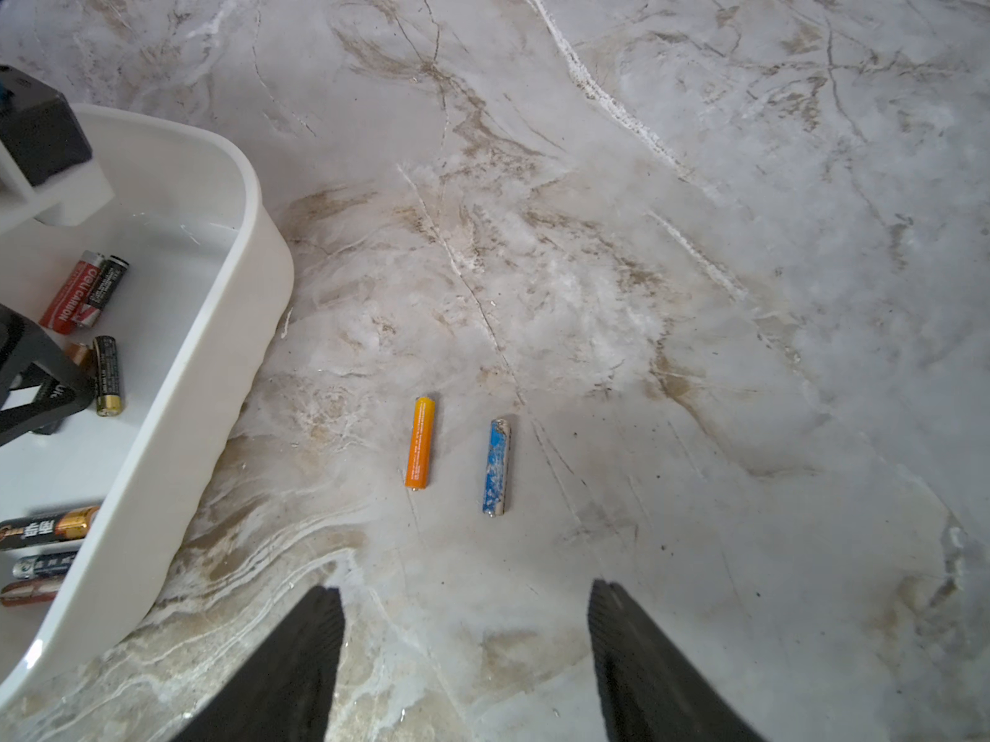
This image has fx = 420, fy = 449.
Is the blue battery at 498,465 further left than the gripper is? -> No.
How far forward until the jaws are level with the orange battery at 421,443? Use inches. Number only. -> 4.3
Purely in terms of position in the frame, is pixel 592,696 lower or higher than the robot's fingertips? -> Lower.
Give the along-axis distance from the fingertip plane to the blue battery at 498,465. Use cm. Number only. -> 9.8
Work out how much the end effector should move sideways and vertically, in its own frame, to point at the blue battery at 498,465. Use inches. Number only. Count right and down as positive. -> 0.5, 1.6
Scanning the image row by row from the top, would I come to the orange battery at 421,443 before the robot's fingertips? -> Yes.
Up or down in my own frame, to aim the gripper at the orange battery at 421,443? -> down
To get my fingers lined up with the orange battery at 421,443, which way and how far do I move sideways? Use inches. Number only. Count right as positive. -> -1.0
